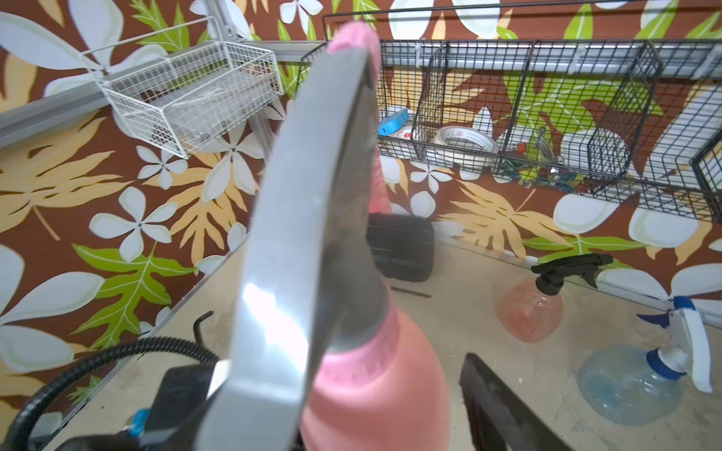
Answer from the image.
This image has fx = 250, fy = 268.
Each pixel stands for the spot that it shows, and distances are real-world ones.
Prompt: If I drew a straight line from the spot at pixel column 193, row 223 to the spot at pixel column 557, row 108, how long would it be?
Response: about 78.0 centimeters

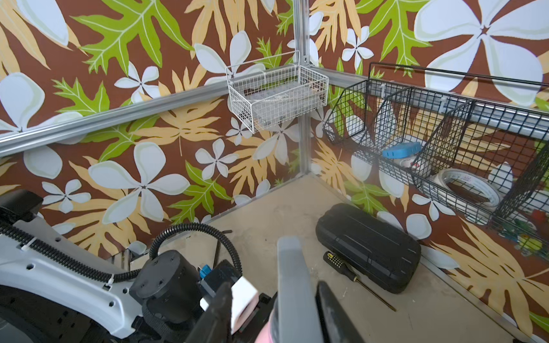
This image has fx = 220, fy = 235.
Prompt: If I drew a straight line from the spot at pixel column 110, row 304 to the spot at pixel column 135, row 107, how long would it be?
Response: about 43.5 centimeters

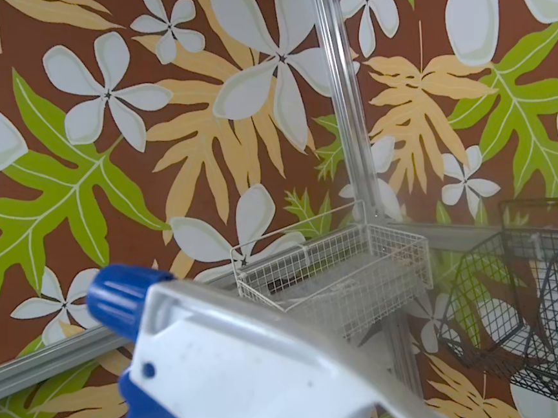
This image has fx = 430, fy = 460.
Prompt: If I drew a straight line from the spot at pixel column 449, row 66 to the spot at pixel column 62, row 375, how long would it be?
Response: about 63.3 centimeters

